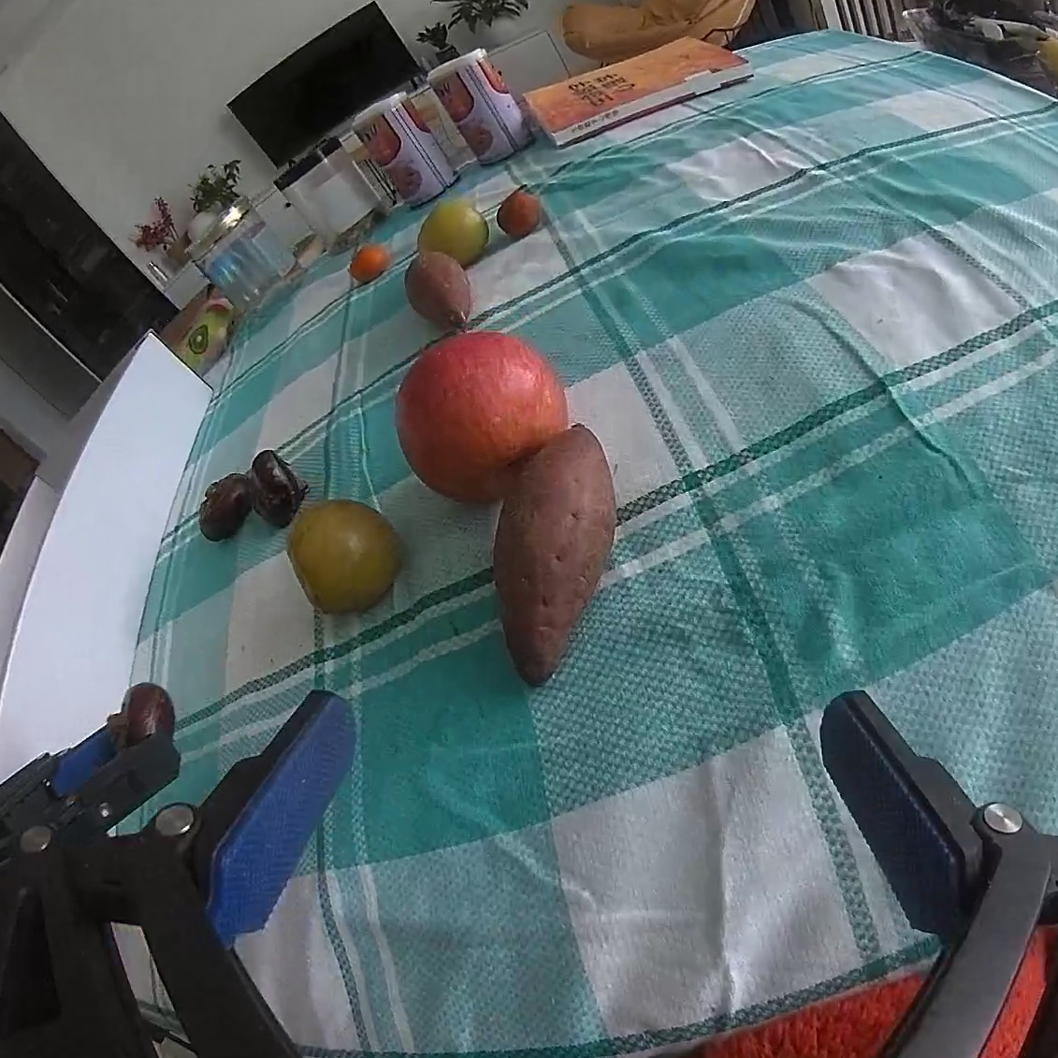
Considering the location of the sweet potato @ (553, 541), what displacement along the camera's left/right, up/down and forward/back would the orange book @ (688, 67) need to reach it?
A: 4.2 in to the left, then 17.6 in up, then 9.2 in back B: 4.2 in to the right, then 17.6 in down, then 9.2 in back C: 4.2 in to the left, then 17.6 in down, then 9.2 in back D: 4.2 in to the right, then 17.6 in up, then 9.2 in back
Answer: C
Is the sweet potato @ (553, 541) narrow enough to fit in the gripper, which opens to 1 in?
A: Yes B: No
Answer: B
